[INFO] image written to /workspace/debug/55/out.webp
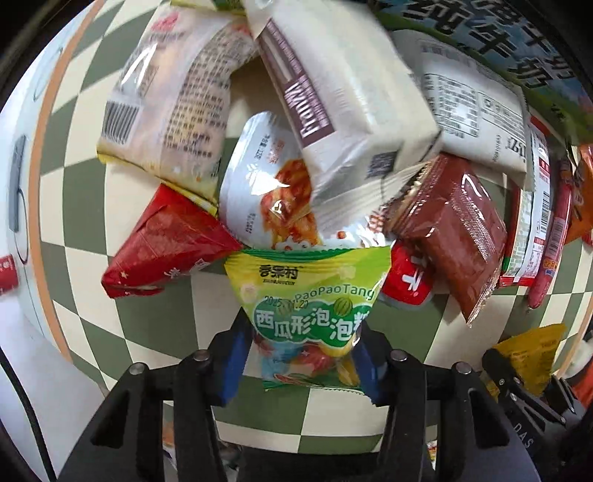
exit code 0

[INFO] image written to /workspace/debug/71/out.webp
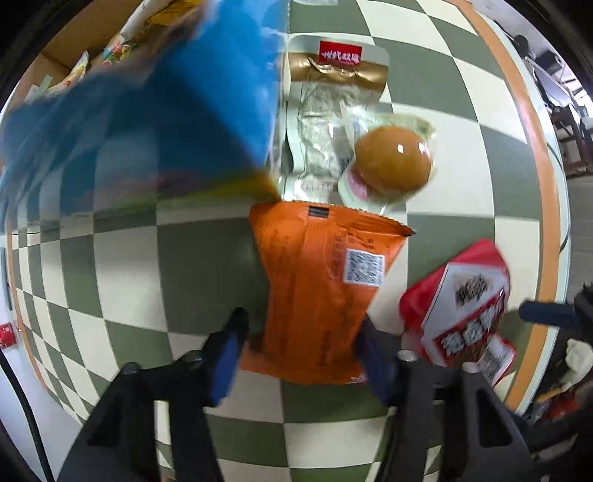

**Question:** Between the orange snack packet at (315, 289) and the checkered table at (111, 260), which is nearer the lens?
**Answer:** orange snack packet

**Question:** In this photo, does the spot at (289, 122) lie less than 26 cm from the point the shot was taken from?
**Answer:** yes

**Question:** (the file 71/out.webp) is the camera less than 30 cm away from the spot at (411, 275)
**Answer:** yes

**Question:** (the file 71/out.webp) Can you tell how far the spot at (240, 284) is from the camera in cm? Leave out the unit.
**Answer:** 11.9

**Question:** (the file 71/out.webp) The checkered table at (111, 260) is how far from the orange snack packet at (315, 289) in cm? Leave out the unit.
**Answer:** 14.5

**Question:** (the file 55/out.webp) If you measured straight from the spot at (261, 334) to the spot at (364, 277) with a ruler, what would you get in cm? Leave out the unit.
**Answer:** 5.0

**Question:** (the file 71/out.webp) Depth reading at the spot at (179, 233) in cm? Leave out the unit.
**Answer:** 11.9

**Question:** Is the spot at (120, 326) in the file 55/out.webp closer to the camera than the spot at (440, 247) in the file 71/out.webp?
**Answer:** no

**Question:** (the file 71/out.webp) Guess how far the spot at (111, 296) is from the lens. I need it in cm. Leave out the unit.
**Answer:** 12.5

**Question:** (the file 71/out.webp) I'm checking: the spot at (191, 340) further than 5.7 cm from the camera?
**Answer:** yes

